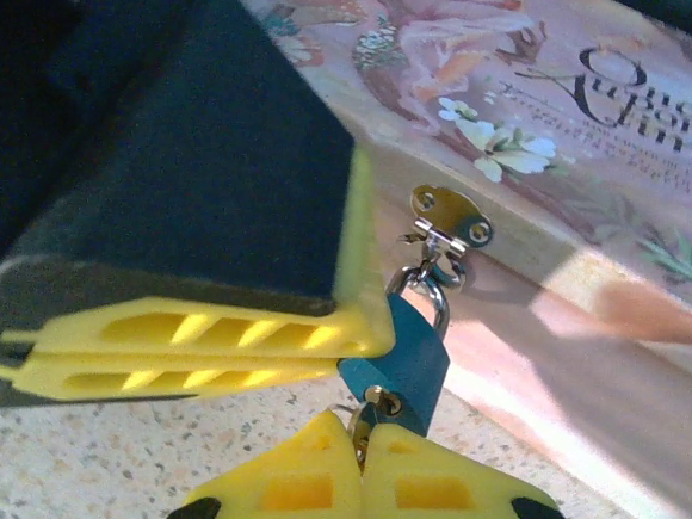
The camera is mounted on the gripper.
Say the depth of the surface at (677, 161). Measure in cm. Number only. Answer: 14.0
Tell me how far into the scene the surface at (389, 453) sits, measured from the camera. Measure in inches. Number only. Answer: 3.0
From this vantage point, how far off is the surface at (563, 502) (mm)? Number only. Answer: 153
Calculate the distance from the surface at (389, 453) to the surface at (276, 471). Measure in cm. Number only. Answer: 1.8
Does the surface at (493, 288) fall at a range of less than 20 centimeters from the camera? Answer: yes
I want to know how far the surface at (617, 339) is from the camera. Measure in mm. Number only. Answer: 114
